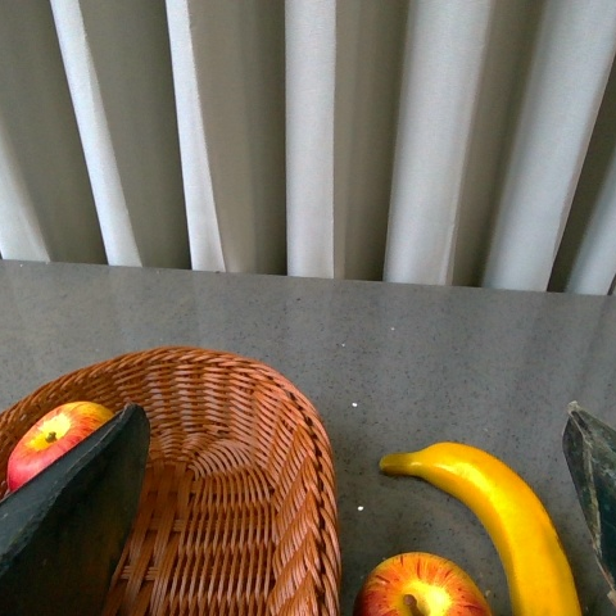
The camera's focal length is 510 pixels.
In the picture from the camera on the wrist, what's the up/down difference between the apple basket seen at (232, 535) and the gripper's direction line (inches)? Roughly is fine. 9 inches down.
Forward distance along the tool axis, fingertips to the banana (inches)? Roughly is fine. 7 inches.
Measure how far the banana sits above or below the gripper's centerline in the wrist view. (Unit: inches) Roughly is fine. 8 inches down.
In which lateral direction, left or right, does the banana sit relative to the gripper? Right.
In gripper-forward terms, how far away is the apple basket from the tips (inches)? Roughly is fine. 5 inches.
teleop check: sideways distance from claw to the apple basket (inches)? Roughly is fine. 2 inches to the left.
